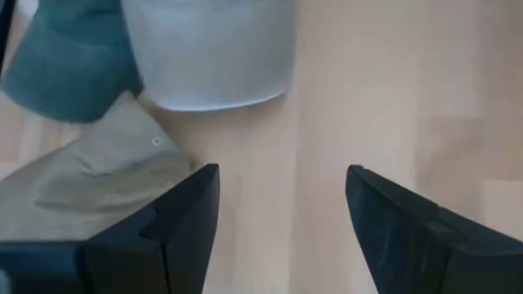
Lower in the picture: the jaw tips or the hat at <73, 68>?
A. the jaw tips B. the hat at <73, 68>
A. the jaw tips
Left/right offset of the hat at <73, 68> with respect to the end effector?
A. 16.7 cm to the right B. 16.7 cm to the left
B. 16.7 cm to the left
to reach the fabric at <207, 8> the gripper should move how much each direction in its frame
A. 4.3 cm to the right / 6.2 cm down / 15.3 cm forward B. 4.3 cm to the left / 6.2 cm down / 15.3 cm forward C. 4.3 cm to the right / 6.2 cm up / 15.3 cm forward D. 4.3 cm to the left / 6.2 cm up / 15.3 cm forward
D. 4.3 cm to the left / 6.2 cm up / 15.3 cm forward
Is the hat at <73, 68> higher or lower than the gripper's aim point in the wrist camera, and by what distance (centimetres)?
1.4 cm up
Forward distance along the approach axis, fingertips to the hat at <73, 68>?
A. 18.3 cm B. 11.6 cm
A. 18.3 cm
